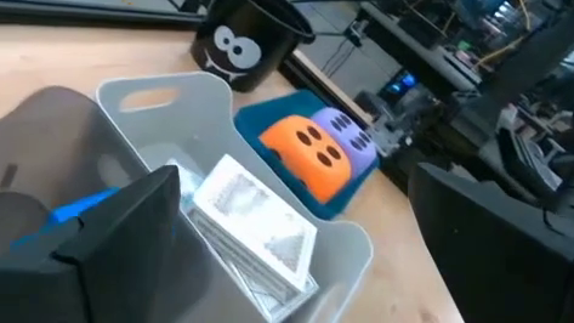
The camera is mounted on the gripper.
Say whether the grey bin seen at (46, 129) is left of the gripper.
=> Yes
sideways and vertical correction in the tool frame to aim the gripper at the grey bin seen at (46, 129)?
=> Left 13.0 cm, down 3.2 cm
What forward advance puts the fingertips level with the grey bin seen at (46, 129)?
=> 11.0 cm
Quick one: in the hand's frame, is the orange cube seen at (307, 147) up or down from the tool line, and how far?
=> Down 9.2 cm
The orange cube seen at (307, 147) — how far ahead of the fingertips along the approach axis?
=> 21.3 cm
